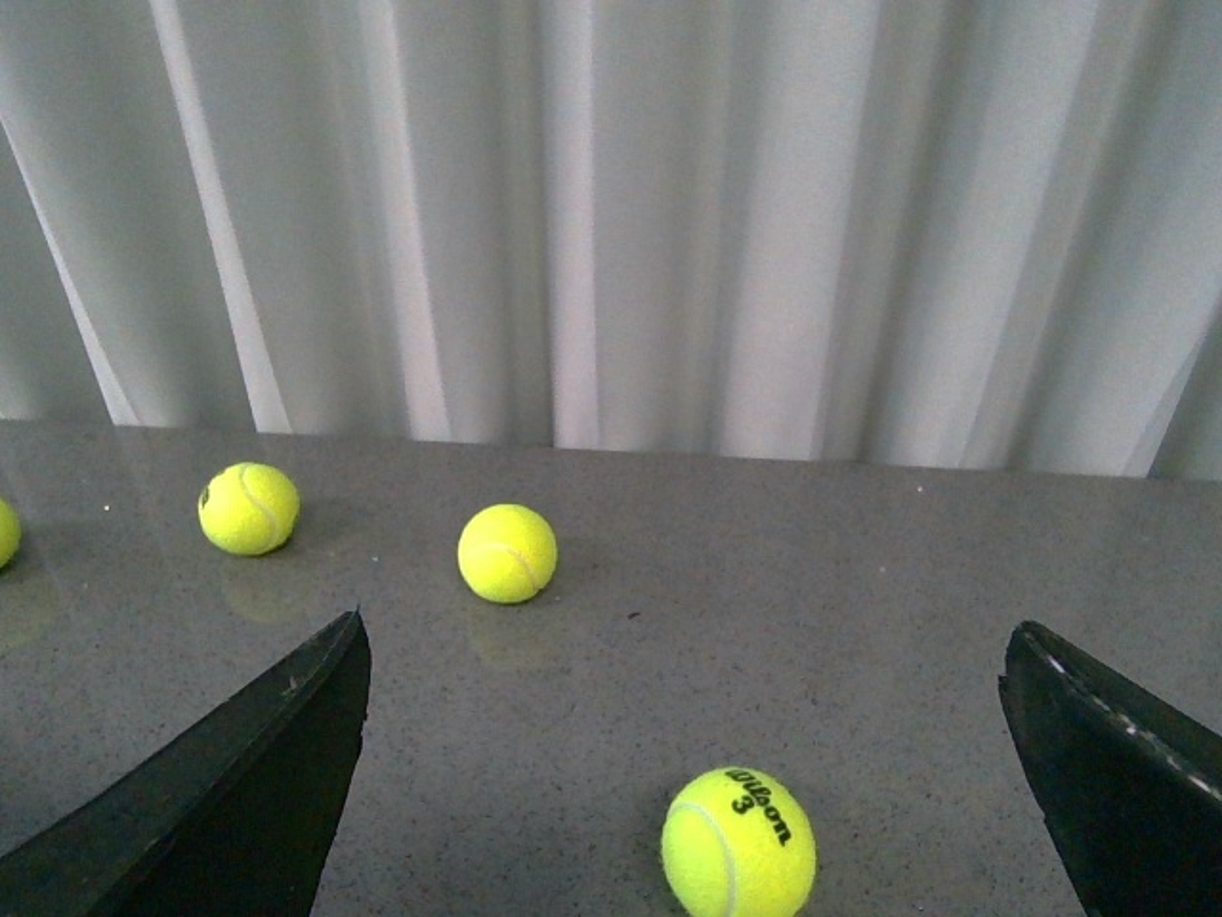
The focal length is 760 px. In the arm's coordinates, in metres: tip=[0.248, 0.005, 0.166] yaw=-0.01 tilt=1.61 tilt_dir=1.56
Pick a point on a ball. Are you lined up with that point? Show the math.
Ball: at (739, 858)
Spot straight below the gripper: below the image
Gap right in the image ≈ 0.042 m
Gap up in the image ≈ 0.123 m
Image right, in the arm's axes = (cos(yaw), sin(yaw)) = (cos(-0.01), sin(-0.01)) = (1.000, -0.010)
Image up, in the arm's axes = (-sin(yaw), cos(yaw)) = (0.010, 1.000)
Move = gap right × image right + gap up × image up = 0.042 × (1.000, -0.010) + 0.123 × (0.010, 1.000) = (0.043, 0.123) m
Target = tip + move = (0.248, 0.005) + (0.043, 0.123) = (0.291, 0.128) m
Length of the move = √(0.043² + 0.123²) = 0.130 m
Lined up (within 0.02 m)? 0.130 ≥ 0.02, so no
